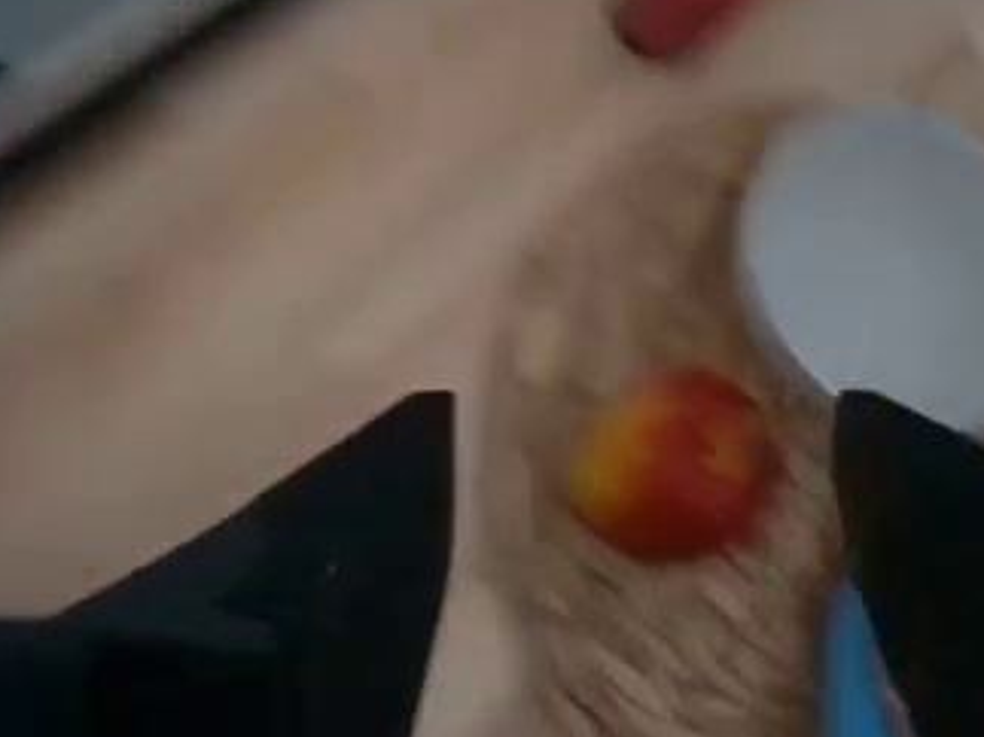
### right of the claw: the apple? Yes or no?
Yes

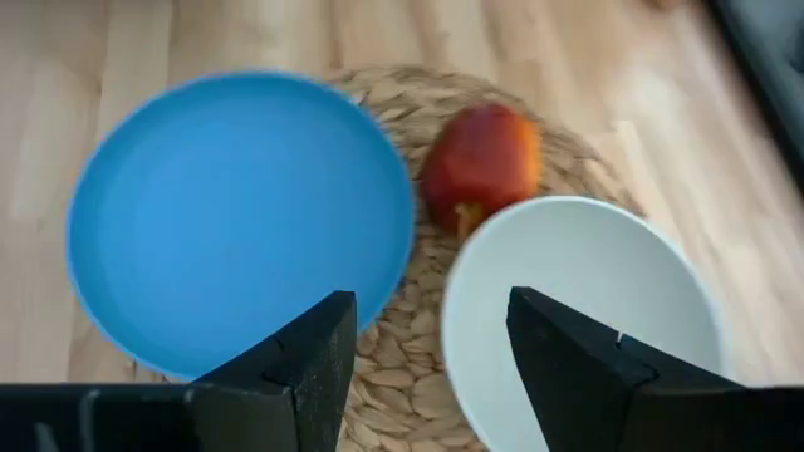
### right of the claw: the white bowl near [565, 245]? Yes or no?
Yes

